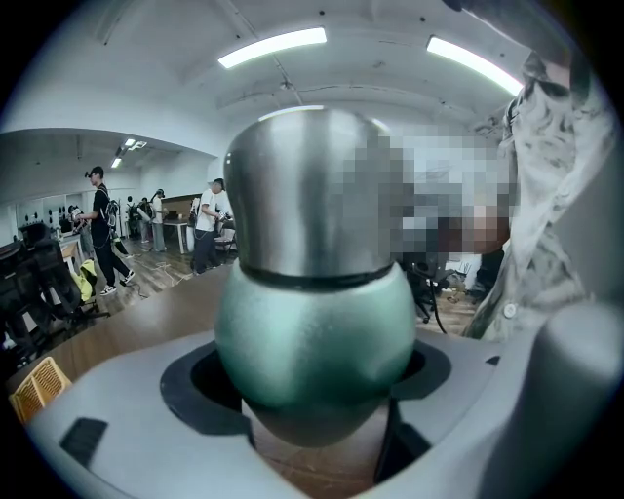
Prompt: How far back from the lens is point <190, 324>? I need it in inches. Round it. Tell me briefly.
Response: Roughly 12 inches from the viewpoint.

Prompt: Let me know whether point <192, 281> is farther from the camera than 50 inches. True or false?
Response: False

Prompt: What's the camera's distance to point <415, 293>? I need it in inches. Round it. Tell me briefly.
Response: Roughly 59 inches.

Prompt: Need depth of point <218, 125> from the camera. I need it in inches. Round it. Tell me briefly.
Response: Maybe 88 inches.

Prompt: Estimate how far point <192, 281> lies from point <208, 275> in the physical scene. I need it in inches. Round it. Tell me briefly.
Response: Straight line: 3 inches.

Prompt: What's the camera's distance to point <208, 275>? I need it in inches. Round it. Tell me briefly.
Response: I'd say 24 inches.

